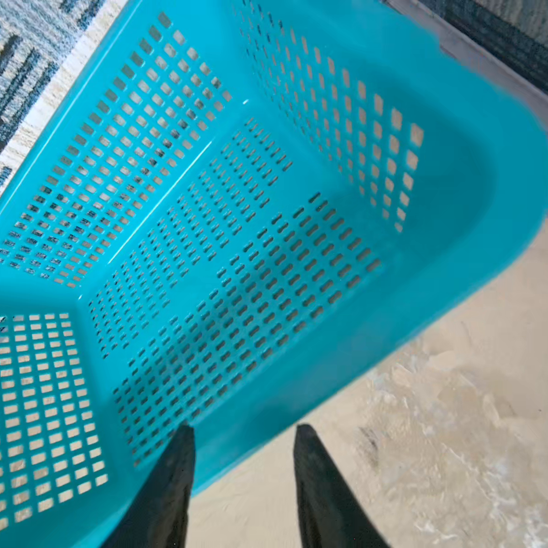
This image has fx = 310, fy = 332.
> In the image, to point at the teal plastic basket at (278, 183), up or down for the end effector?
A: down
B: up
B: up
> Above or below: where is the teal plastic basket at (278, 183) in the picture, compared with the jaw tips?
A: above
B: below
A: above
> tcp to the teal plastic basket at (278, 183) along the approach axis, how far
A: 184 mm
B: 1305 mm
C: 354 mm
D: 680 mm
A: 184 mm
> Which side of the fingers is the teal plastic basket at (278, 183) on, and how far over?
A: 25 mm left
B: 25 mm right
B: 25 mm right
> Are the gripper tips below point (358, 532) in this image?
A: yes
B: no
B: no
